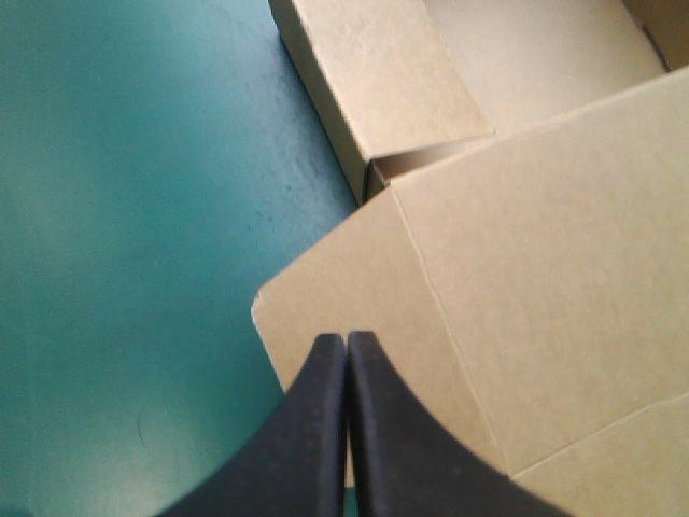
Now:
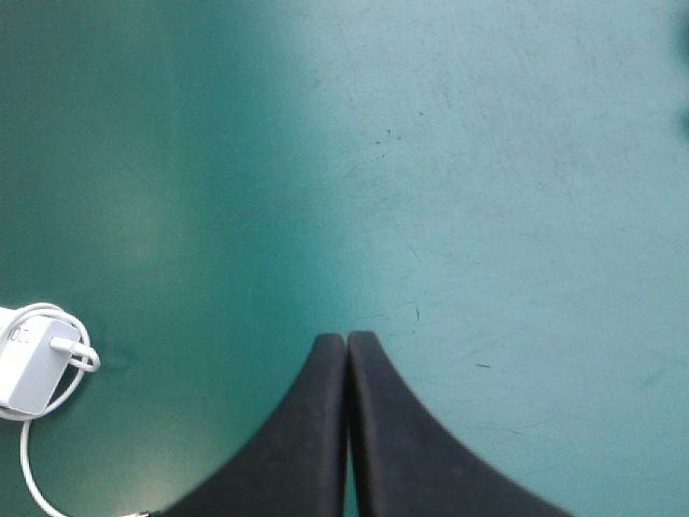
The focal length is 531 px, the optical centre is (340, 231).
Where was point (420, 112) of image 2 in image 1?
[287, 186]
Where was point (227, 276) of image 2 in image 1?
[116, 410]
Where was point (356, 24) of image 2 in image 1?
[204, 86]
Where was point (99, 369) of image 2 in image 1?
out of view
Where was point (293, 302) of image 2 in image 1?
[190, 425]
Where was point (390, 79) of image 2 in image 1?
[250, 150]
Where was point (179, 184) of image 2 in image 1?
[42, 314]
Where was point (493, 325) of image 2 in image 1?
hidden
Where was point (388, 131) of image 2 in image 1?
[257, 214]
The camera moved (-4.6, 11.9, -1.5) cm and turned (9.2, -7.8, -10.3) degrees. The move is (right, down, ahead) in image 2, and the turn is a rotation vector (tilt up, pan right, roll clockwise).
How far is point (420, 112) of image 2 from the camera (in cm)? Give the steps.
Same point in image 1: (287, 186)
Lens distortion: small
Without the rotation = (287, 186) rotated by (-9.2, 7.8, 10.3) degrees = (360, 269)
Disparity in y = 269 - 112 = 157 px
Pixels from centre = 269 - 231 = 38 px
Depth = (focal length * move down - pixels from centre * move ahead) / disparity = (531 * 11.9 - 38 * (-1.5)) / 157 = (6318.9 - (-57)) / 157 = 6375.9 / 157 = 40.6 cm
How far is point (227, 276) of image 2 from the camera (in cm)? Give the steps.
Same point in image 1: (116, 410)
Lens distortion: small
Without the rotation = (116, 410) rotated by (-9.2, 7.8, 10.3) degrees = (150, 460)
Disparity in y = 460 - 276 = 184 px
Pixels from centre = 460 - 231 = 229 px
Depth = (focal length * move down - pixels from centre * move ahead) / disparity = (531 * 11.9 - 229 * (-1.5)) / 184 = (6318.9 - (-343.5)) / 184 = 6662.4 / 184 = 36.2 cm
